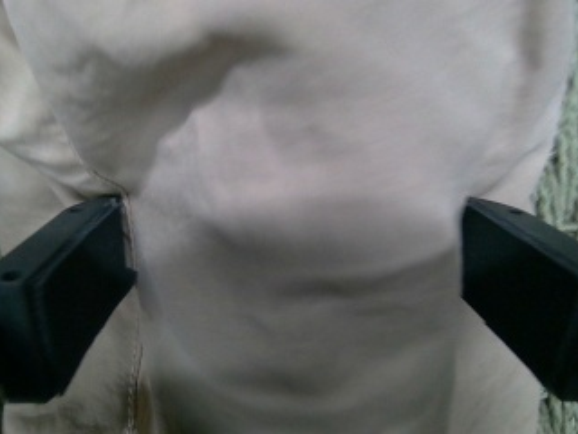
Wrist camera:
estimated depth of pixel (8, 243) = 9 cm.
d(pixel (9, 360), pixel (573, 382)) = 9 cm.
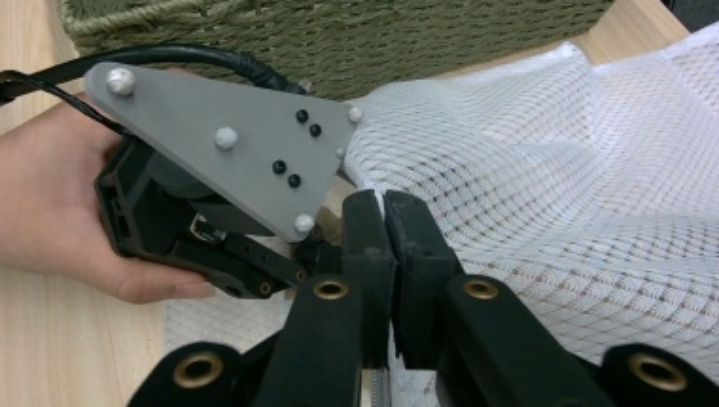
estimated depth of pixel (176, 135) = 10 cm.
d(pixel (190, 4), pixel (129, 296)) = 13 cm.
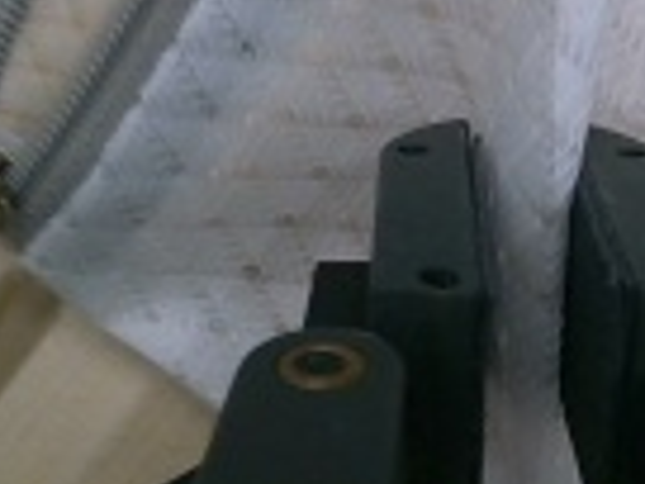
estimated depth of pixel (30, 263) = 12 cm.
d(pixel (2, 457), pixel (30, 263)) = 2 cm.
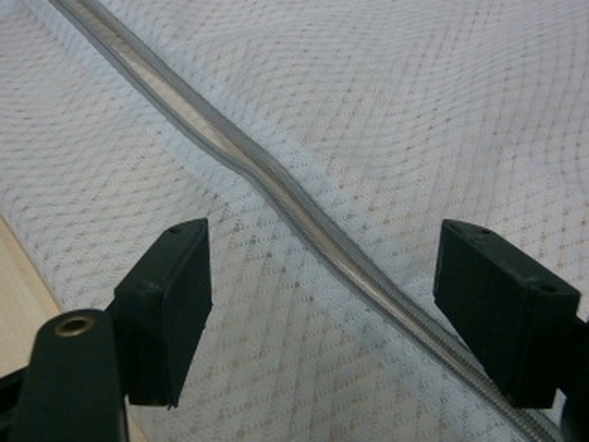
estimated depth of pixel (415, 393) = 12 cm.
d(pixel (577, 39), pixel (24, 420)) = 26 cm.
